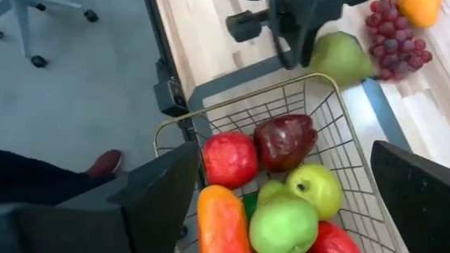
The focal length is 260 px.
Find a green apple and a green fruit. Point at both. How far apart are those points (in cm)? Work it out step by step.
Green apple: at (311, 183), depth ≈ 32.4 cm
Green fruit: at (341, 60), depth ≈ 35.2 cm
Offset in the image plane ≈ 16.2 cm
Depth offset = 35.2 − 32.4 = 2.8 cm
Total distance = √(offset in the image plane² + depth offset²) = √(16.2² + 2.8²) = 16.4 cm
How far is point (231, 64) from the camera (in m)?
0.44
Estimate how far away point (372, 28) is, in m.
0.40
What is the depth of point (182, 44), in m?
0.46
